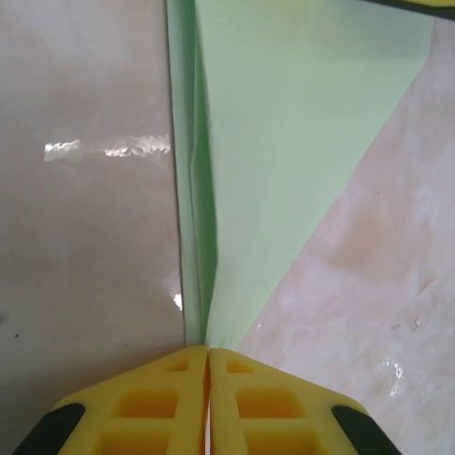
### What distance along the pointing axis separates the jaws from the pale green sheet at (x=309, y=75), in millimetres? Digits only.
39

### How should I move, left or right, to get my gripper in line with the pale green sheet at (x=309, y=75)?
right

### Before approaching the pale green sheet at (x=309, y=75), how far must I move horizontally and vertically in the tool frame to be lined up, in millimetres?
27 right, 65 up

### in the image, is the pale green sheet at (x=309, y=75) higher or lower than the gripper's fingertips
higher

